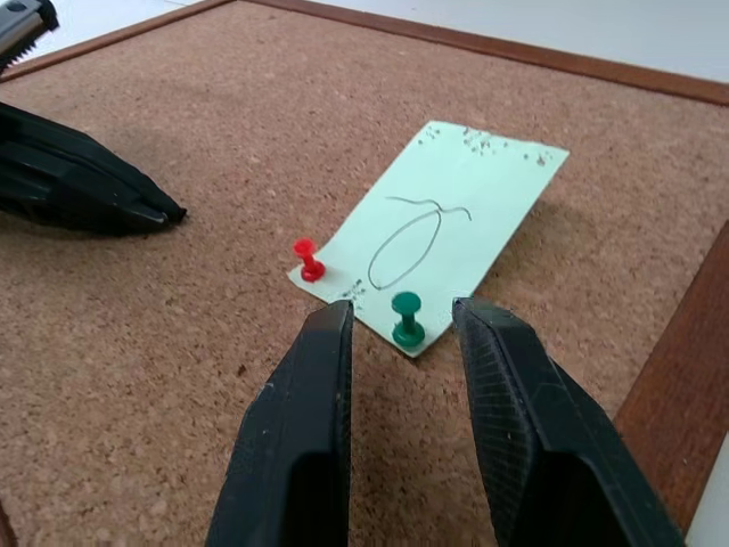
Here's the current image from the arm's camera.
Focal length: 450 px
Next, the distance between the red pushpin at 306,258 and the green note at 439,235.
3.8 cm.
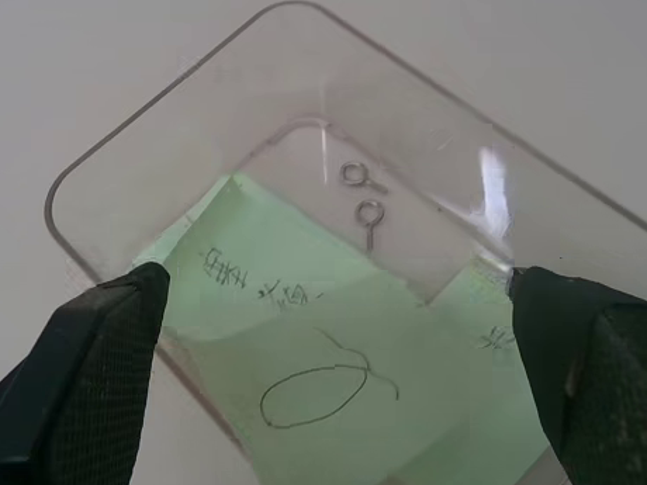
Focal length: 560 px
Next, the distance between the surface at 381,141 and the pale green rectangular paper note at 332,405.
10.4 cm.
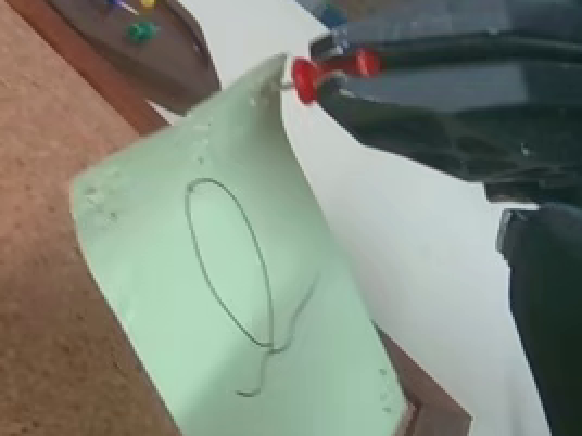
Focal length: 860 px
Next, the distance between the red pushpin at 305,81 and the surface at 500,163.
4.3 cm.
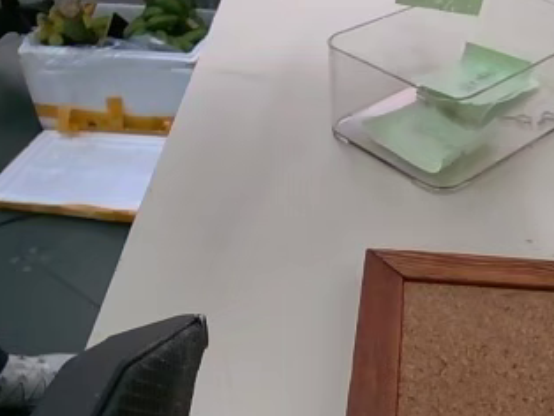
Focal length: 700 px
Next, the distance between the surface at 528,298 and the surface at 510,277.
1.3 cm.
